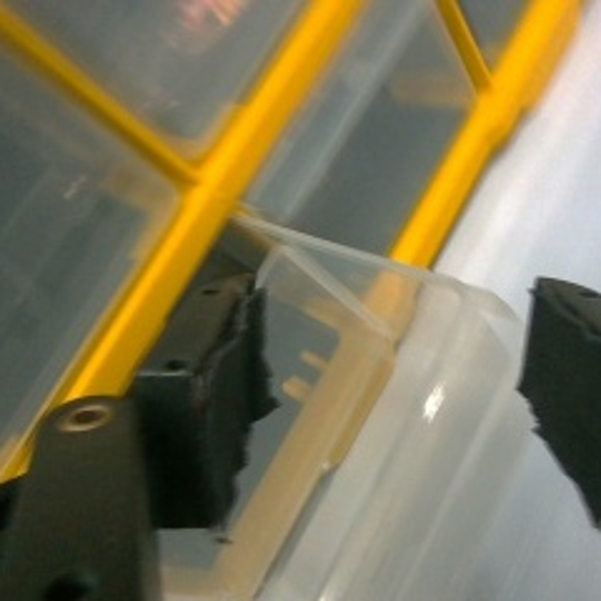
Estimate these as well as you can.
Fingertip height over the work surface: 0.109 m
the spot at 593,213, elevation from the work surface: 0.000 m
